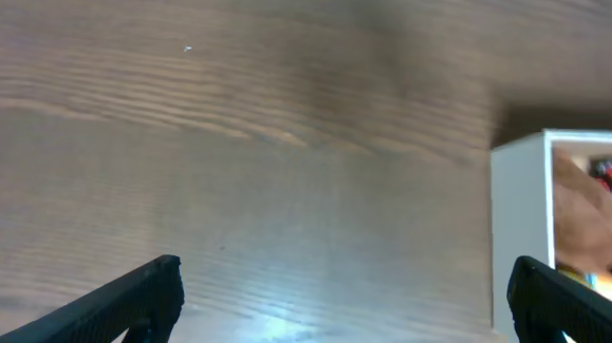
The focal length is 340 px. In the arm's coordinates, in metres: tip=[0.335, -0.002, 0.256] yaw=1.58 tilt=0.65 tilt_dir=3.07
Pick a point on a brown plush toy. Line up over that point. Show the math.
Brown plush toy: at (593, 231)
Where the gripper would land: (325, 234)
Error right in the picture ≈ 0.220 m
Error up in the picture ≈ 0.006 m
Picture right, in the arm's axes = (cos(yaw), sin(yaw)) = (cos(1.58), sin(1.58)) = (-0.009, 1.000)
Picture up, in the arm's axes = (-sin(yaw), cos(yaw)) = (-1.000, -0.009)
Move = error right × picture right + error up × picture up = 0.220 × (-0.009, 1.000) + 0.006 × (-1.000, -0.009) = (-0.008, 0.220) m
New position = tip + move = (0.335, -0.002) + (-0.008, 0.220) = (0.327, 0.218) m
Length of the move = √((-0.008)² + 0.220²) = 0.220 m
Lined up to begin with (within 0.02 m)? 0.220 ≥ 0.02, so no
